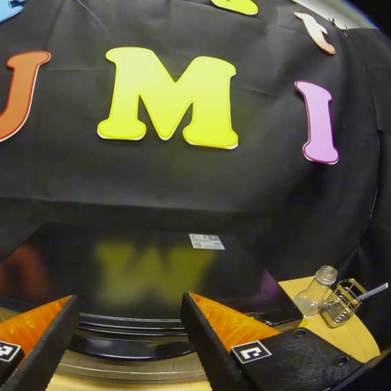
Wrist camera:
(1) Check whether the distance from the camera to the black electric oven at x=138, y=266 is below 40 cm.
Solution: Yep.
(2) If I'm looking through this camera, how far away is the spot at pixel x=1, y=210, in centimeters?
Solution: It's 36.5 cm away.
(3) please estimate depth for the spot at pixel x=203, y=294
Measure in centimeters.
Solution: 18.2 cm from the camera.
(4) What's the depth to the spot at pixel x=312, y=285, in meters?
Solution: The depth is 0.289 m.
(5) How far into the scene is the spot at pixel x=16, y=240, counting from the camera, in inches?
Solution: Roughly 15.4 in from the viewpoint.
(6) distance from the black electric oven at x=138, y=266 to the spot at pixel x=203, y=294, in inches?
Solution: It's about 2.9 in.
